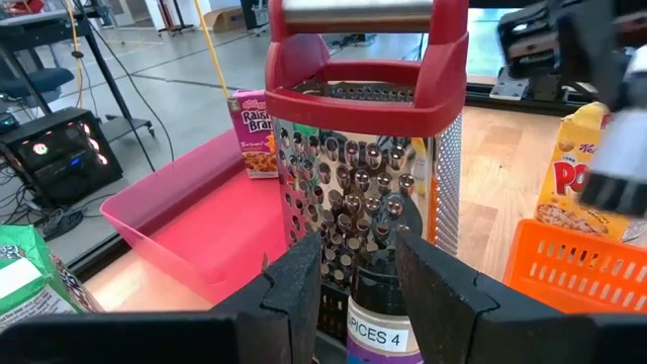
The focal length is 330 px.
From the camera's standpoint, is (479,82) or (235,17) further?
(235,17)

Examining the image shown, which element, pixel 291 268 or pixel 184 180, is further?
pixel 184 180

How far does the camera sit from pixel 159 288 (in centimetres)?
33.1

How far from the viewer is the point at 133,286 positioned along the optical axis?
1.106 ft

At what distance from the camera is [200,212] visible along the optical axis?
0.422m

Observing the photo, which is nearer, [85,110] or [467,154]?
[467,154]

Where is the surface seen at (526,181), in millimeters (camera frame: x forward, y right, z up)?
(415, 255, 5)

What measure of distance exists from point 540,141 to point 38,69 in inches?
135.25

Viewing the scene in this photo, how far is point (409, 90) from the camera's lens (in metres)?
0.216

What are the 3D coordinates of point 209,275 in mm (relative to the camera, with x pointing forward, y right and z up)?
(258, -92, -71)

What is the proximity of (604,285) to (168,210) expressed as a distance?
44.8cm

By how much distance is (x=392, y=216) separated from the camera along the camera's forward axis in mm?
197

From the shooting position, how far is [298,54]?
0.685ft

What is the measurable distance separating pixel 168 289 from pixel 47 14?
8.627 feet

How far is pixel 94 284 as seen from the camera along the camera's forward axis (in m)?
0.342

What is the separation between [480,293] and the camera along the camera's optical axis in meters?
0.064

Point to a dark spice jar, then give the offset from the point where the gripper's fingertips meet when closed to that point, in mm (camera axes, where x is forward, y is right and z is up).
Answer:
[379,329], offset (61, 18, -56)

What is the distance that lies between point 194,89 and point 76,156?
1.806 meters
